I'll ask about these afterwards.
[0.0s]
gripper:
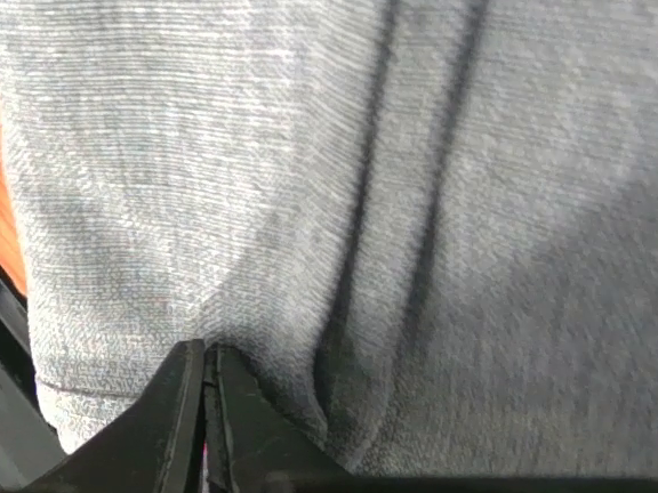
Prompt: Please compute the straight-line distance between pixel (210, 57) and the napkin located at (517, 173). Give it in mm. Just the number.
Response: 53

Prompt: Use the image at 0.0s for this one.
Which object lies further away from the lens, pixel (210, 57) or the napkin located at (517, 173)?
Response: pixel (210, 57)

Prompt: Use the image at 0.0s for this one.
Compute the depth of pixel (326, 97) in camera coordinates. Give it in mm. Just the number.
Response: 111

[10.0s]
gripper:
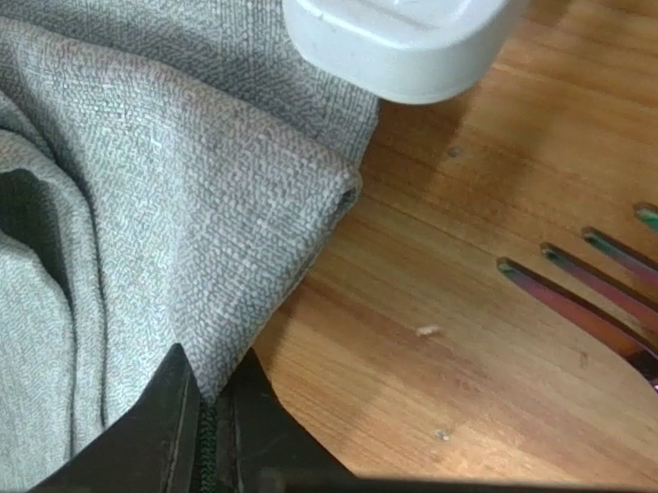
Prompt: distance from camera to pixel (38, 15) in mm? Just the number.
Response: 142

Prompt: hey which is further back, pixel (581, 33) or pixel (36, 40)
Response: pixel (36, 40)

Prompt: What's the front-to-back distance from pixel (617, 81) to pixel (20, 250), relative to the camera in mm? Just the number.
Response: 49

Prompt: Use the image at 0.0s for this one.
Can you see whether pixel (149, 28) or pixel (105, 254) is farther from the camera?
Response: pixel (105, 254)

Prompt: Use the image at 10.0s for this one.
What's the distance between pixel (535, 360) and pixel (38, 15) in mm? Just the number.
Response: 117

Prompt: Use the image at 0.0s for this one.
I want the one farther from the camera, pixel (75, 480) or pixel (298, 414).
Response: pixel (298, 414)

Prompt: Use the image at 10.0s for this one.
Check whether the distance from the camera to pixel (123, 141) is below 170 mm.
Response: yes

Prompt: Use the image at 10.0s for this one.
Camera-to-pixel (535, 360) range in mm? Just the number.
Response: 141

